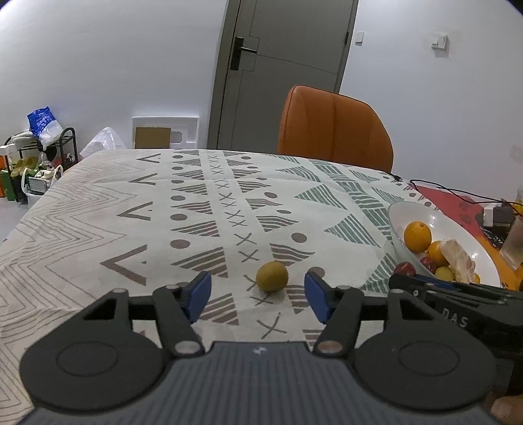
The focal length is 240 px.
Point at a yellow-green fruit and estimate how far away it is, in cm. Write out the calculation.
Location: (271, 276)
Edge pixels: (255, 282), (287, 271)
Apparent size = √((287 − 255)² + (282 − 271)²) = 34 px
Real size ≈ 2.8 cm
Distance = focal length × real size ÷ apparent size = 240 × 2.8 ÷ 34 = 19.8 cm
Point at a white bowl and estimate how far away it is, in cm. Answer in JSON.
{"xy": [402, 214], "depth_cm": 31.1}
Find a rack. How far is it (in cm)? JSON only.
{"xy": [66, 138], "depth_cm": 121.6}
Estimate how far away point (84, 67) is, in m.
1.072
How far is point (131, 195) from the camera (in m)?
0.284
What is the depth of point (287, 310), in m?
0.191
